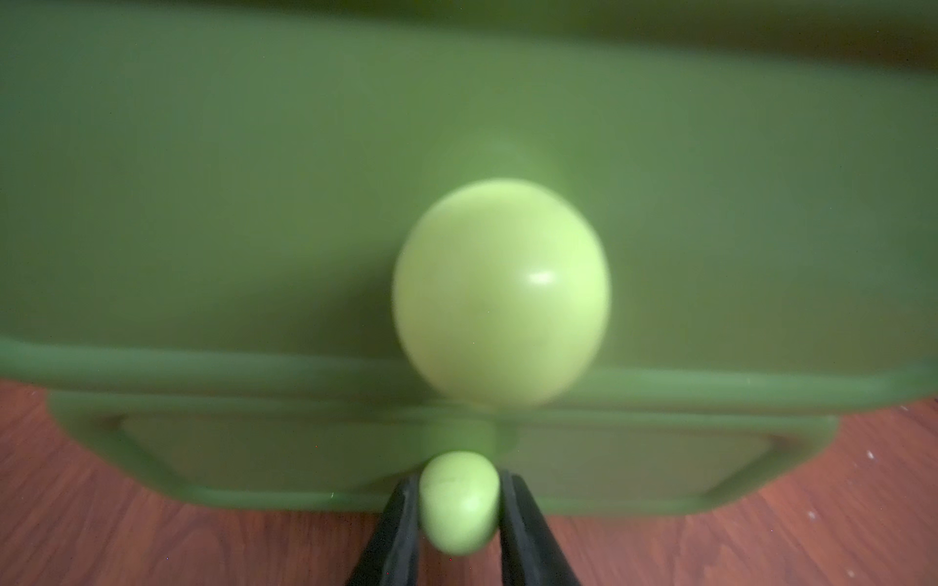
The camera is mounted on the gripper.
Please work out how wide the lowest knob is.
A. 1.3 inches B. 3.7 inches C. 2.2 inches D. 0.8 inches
D.
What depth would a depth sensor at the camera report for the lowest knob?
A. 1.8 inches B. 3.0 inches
B.
